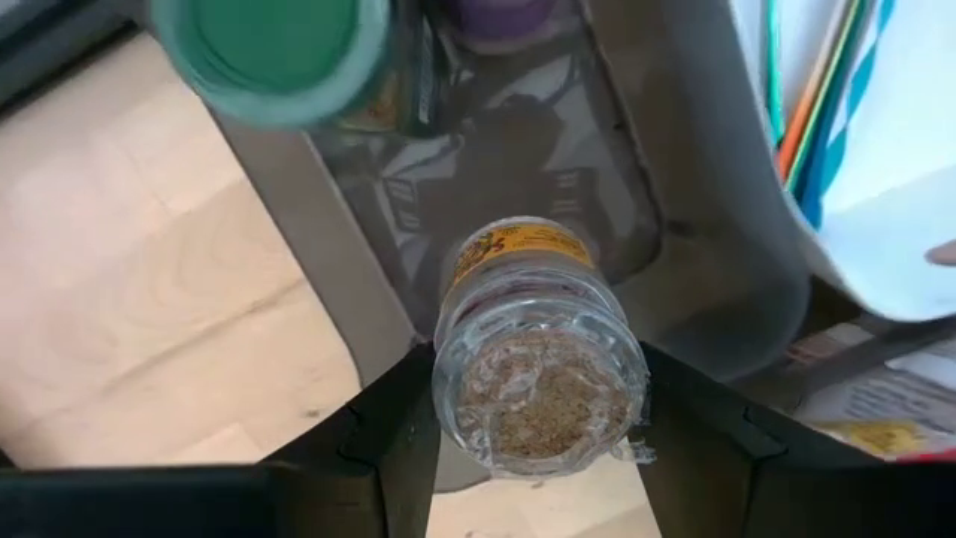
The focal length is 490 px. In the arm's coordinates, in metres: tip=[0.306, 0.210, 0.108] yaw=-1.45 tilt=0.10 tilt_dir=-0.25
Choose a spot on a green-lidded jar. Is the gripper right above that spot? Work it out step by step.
Green-lidded jar: at (269, 54)
Going straight down, the gripper lands at: (526, 358)
Error right in the image ~ -0.050 m
Error up in the image ~ 0.063 m
Image right, in the arm's axes = (cos(yaw), sin(yaw)) = (cos(-1.45), sin(-1.45)) = (0.121, -0.993)
Image up, in the arm's axes = (-sin(yaw), cos(yaw)) = (0.993, 0.121)
Move = error right * image right + error up * image up = -0.050 * (0.121, -0.993) + 0.063 * (0.993, 0.121) = (0.057, 0.057) m
New position = tip + move = (0.306, 0.210) + (0.057, 0.057) = (0.363, 0.267) m
Distance to move = sqrt(0.057**2 + 0.057**2) = 0.081 m
Lined up (within 0.02 m)? 0.081 >= 0.02, so no
